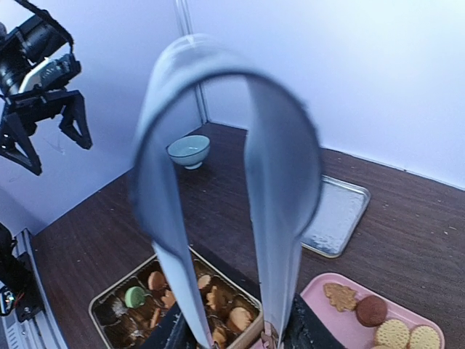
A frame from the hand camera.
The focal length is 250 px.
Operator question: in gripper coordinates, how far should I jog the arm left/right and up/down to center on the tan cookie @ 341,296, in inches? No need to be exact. Right 6in, down 7in.
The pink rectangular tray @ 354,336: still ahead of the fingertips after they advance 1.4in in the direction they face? Yep.
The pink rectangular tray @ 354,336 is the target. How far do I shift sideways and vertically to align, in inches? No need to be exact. Right 6in, down 8in.
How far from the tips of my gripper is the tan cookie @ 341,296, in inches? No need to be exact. 11in.
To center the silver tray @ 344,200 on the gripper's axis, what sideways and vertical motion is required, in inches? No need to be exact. Right 8in, down 6in.
